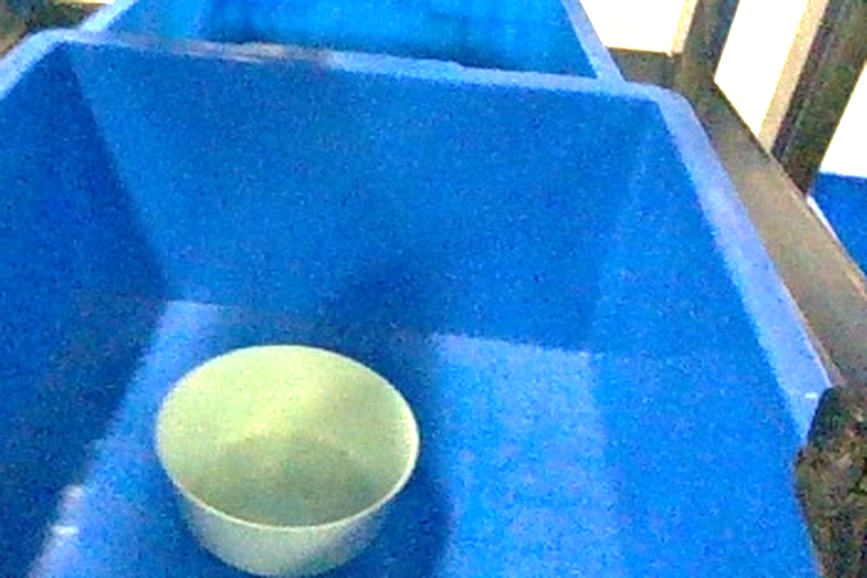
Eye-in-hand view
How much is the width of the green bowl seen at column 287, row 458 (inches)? 4.6
